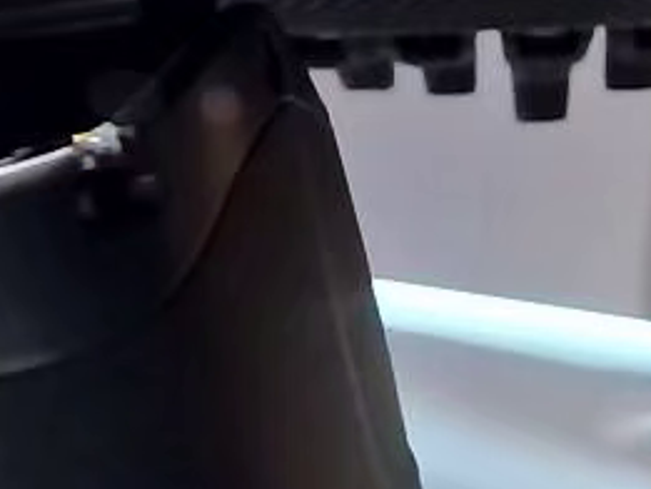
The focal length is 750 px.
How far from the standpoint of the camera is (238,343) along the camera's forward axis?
0.064m

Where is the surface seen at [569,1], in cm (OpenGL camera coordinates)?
(2.6, 2.5, -7.4)

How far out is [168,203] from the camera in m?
0.056

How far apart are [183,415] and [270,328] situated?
0.011m

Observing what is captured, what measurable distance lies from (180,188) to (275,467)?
0.026 meters

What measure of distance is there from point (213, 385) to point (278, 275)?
11 mm

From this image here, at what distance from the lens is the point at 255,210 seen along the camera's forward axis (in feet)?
0.211

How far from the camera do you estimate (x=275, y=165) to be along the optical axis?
67 mm

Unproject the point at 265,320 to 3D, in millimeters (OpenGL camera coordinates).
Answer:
(-5, -6, -66)

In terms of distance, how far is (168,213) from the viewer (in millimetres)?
56

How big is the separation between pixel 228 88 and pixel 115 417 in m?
0.025

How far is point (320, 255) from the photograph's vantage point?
0.075 m

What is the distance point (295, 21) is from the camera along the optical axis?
0.079 metres

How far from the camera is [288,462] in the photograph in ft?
0.227

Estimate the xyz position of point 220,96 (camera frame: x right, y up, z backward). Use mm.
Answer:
(-8, 12, -60)

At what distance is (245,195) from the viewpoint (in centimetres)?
6.3
